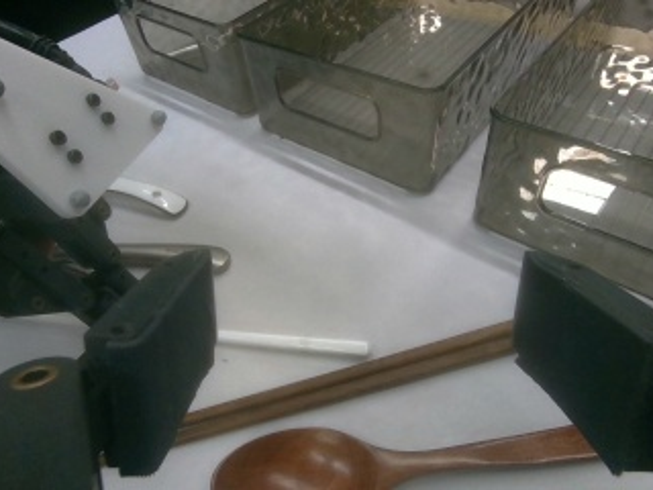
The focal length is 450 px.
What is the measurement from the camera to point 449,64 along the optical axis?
15.15 inches

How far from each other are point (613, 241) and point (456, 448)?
0.412 ft

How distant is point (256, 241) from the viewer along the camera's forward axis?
277 mm

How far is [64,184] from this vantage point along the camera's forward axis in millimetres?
137

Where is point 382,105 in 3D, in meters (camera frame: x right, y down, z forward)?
(0.032, -0.080, 0.253)

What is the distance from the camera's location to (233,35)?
31.1cm

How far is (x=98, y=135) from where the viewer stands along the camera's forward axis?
0.147 m

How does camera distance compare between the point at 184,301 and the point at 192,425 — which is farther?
the point at 192,425

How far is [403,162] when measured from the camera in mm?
276

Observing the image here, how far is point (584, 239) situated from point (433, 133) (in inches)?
3.81

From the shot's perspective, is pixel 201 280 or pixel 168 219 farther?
pixel 168 219

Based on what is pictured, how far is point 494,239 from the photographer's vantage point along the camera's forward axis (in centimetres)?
26.0

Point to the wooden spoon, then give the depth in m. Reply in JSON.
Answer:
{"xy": [382, 462], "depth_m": 0.177}

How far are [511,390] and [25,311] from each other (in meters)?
0.212

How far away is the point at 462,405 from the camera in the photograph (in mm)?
201

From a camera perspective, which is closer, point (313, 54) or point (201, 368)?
point (201, 368)

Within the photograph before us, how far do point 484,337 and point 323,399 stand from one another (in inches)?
3.34

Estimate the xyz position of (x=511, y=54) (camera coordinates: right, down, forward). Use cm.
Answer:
(12.4, -12.9, 29.8)
